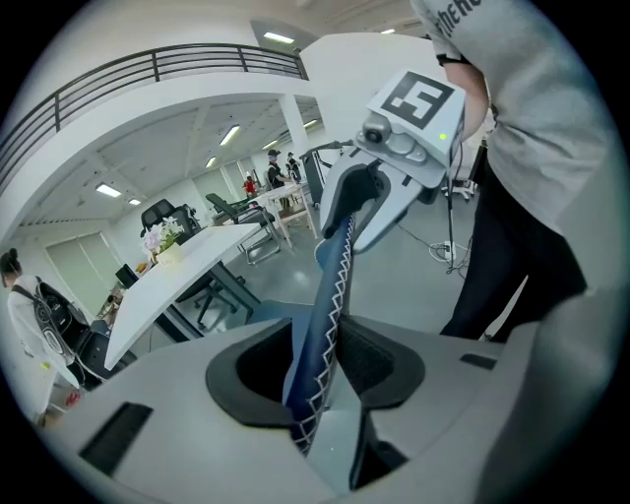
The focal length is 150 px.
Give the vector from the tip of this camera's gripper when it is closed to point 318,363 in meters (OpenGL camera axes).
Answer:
(-0.005, -0.015, 0.034)

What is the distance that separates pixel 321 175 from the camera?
2253 millimetres

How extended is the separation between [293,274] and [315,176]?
1719mm

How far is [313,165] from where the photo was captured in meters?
2.21

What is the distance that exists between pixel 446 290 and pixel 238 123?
4774mm

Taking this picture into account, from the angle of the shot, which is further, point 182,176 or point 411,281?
point 182,176

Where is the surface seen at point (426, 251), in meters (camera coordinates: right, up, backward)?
(0.971, -0.023, -1.103)

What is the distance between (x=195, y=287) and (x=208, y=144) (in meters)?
4.13

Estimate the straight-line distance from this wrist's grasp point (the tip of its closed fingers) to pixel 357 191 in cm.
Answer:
14.9

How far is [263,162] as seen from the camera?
443.7 cm

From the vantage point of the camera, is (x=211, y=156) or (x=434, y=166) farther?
(x=211, y=156)

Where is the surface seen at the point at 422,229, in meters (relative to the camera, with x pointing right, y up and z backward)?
(1.122, 0.196, -1.330)

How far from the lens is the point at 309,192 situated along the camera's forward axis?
9.092ft

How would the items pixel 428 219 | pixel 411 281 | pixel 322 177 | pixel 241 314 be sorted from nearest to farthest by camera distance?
pixel 411 281 < pixel 241 314 < pixel 428 219 < pixel 322 177

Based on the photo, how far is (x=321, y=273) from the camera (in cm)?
130.4

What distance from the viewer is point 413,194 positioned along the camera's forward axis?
12.1 cm

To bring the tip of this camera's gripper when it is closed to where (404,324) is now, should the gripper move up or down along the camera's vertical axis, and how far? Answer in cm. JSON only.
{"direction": "down", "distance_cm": 39.3}

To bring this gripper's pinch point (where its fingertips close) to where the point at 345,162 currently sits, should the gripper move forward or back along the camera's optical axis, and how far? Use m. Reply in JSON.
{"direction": "forward", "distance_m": 0.045}

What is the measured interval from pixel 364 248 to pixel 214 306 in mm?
1717

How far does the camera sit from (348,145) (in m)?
2.40

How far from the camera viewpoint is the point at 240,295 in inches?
25.85

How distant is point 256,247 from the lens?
2130 millimetres

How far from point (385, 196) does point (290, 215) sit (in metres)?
1.62

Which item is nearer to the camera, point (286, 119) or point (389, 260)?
point (389, 260)

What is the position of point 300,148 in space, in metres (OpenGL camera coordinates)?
(-0.256, 1.946, -2.544)

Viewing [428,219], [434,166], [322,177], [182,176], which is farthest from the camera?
[182,176]

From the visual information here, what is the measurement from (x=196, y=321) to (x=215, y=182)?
4.57 m
